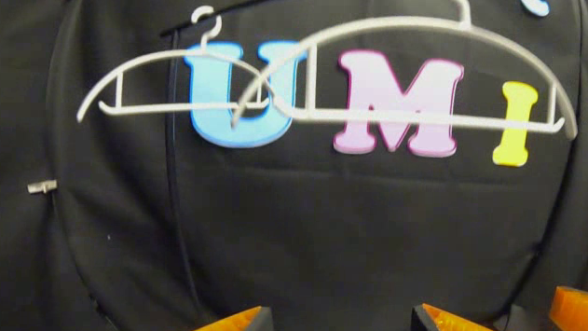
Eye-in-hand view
[request] Which object lies further away from the lens, the spot at column 299, row 14 or the spot at column 428, row 282?
[reply] the spot at column 428, row 282
[request] From where this photo was taken, how far away is the spot at column 97, row 141? A rough figure will do.
[reply] 80 centimeters
[request] How far from the camera would you say the spot at column 157, row 188 is? A rough figure will do.
[reply] 85 centimeters
[request] When you look at this photo, can you tell me which of the two, the spot at column 107, row 244 or the spot at column 190, row 16, is positioned farther away from the camera that took it?
[reply] the spot at column 107, row 244
[request] What is the Euclidean distance between the spot at column 569, row 75 and the spot at column 428, row 282? A rough figure will do.
[reply] 99 centimeters
[request] How far back from the lens is the spot at column 569, row 75? A rough figure will do.
[reply] 66 centimeters
[request] Report the point-to-point distance between the spot at column 157, row 188 and the spot at column 97, row 141. A rough figure will do.
[reply] 28 centimeters
